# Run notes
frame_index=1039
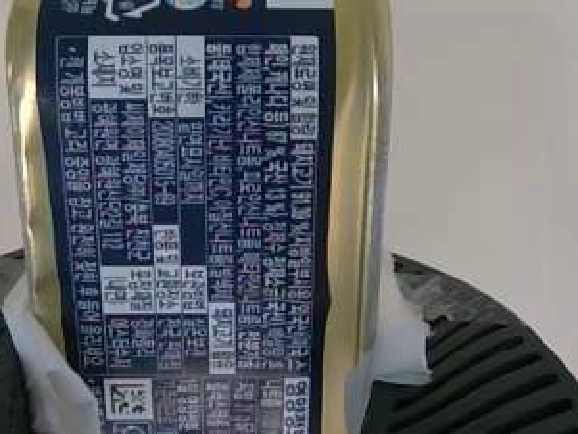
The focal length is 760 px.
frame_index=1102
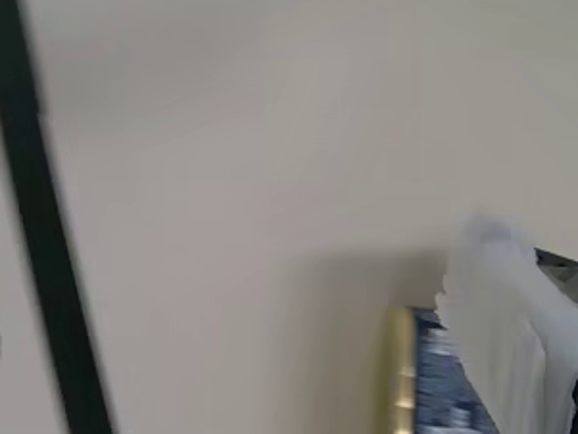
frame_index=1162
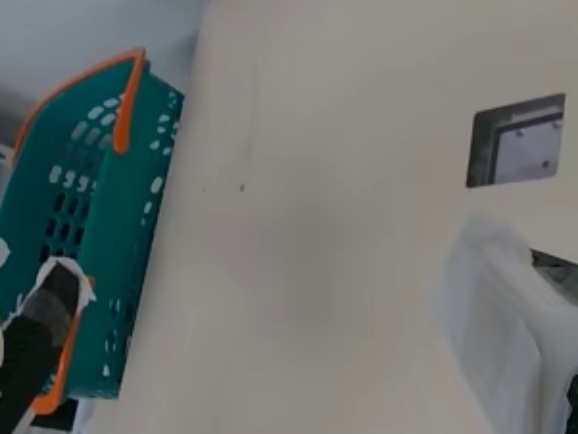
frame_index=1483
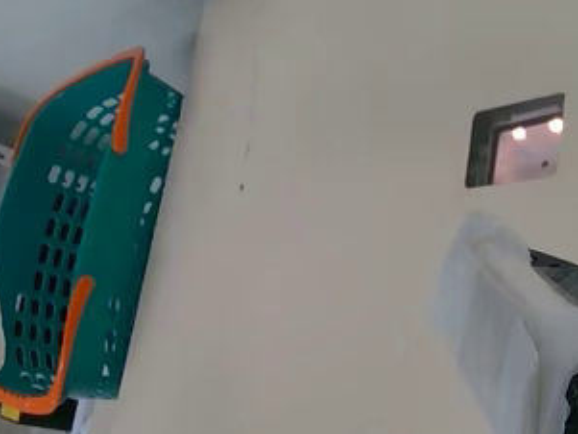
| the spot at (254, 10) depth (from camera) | 719 millimeters |
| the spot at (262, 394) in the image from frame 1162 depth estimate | 552 millimeters |
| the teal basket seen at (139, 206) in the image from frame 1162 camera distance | 739 millimeters |
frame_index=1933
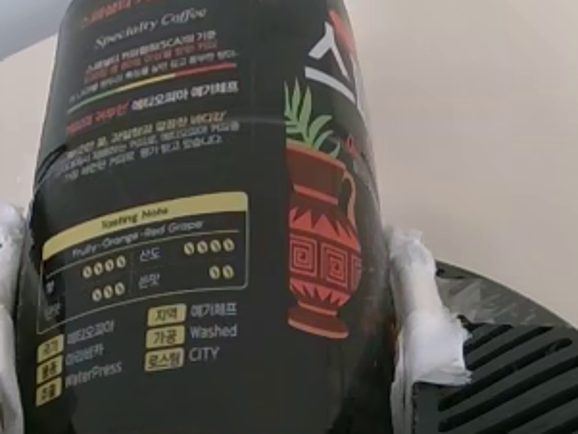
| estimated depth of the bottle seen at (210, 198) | 99 millimeters |
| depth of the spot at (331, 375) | 93 millimeters |
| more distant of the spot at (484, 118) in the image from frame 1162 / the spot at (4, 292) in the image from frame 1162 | the spot at (4, 292) in the image from frame 1162 |
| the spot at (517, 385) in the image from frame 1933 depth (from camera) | 87 millimeters |
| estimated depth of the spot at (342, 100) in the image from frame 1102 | 301 millimeters |
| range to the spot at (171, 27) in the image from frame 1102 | 299 millimeters |
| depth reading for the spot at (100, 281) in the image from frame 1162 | 706 millimeters |
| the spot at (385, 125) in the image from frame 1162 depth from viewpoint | 542 millimeters |
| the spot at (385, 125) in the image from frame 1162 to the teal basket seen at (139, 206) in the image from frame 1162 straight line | 296 millimeters |
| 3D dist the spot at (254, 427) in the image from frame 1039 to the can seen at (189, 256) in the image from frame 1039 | 27 millimeters |
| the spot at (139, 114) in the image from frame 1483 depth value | 763 millimeters |
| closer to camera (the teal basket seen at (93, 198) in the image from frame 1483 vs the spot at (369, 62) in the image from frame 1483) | the spot at (369, 62) in the image from frame 1483 |
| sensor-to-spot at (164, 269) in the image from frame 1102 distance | 283 millimeters |
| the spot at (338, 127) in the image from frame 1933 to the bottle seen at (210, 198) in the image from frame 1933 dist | 24 millimeters |
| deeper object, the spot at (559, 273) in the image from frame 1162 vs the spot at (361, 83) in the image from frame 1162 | the spot at (361, 83) in the image from frame 1162 |
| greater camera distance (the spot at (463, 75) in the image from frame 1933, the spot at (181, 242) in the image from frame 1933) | the spot at (463, 75) in the image from frame 1933 |
